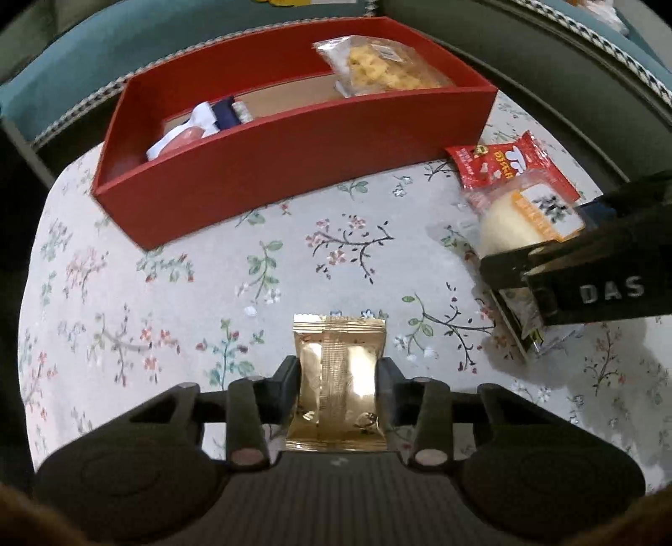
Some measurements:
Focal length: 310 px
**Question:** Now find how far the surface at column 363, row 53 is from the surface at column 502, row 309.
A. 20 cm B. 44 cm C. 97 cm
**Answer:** A

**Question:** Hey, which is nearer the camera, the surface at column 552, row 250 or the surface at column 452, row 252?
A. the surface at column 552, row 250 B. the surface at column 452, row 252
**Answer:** A

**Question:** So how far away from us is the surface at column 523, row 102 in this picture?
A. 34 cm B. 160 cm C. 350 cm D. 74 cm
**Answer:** A

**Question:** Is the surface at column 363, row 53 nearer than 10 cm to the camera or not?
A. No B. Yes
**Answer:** A

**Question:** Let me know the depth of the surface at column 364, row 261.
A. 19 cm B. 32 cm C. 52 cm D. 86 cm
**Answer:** A

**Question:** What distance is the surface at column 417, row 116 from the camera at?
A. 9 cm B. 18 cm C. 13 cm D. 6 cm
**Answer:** B

